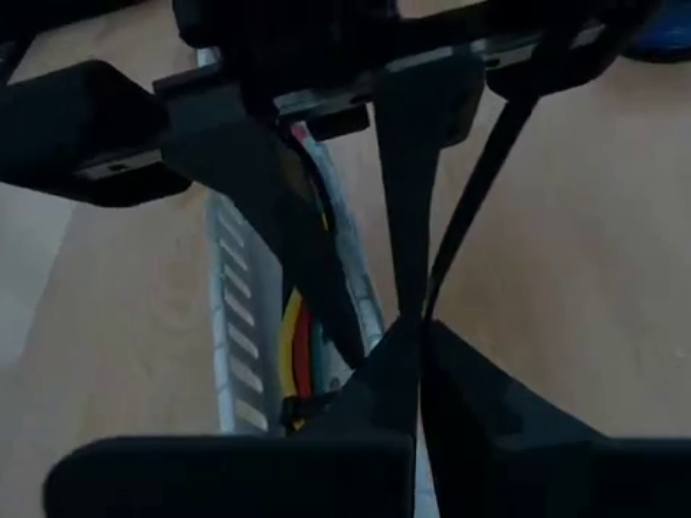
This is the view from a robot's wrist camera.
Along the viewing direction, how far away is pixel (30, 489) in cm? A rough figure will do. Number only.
19
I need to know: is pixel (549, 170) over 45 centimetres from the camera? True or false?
false
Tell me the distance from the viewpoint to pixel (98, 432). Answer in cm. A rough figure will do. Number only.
20
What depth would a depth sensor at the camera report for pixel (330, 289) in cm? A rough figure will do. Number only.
14
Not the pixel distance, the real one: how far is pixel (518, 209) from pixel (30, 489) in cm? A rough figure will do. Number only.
24
